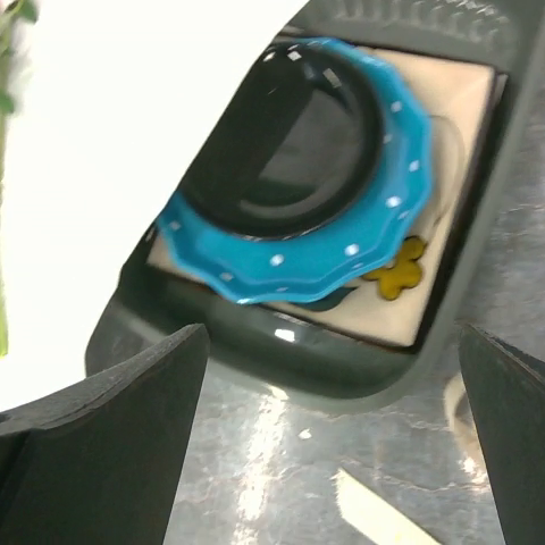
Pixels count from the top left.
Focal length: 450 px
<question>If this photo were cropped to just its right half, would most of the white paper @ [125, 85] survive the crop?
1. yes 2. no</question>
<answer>2</answer>
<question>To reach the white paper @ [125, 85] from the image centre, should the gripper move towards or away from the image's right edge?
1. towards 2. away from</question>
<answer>2</answer>
